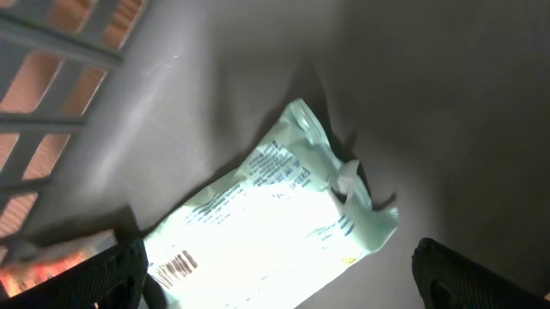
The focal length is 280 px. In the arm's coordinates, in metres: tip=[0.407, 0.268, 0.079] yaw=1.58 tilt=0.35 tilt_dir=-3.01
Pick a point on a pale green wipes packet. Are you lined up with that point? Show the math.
Pale green wipes packet: at (264, 237)
Spot straight below the gripper: (279, 214)
Offset right in the image ≈ -0.007 m
Offset up in the image ≈ -0.013 m
Image right, in the arm's axes = (cos(yaw), sin(yaw)) = (cos(1.58), sin(1.58)) = (-0.009, 1.000)
Image up, in the arm's axes = (-sin(yaw), cos(yaw)) = (-1.000, -0.009)
Move = offset right · image right + offset up · image up = -0.007 · (-0.009, 1.000) + (-0.013) · (-1.000, -0.009) = (0.013, -0.007) m
Goal = tip + move = (0.407, 0.268) + (0.013, -0.007) = (0.420, 0.261) m
Distance to move = √(0.013² + (-0.007)²) = 0.015 m
Lined up (within 0.02 m)? 0.015 < 0.02, so yes
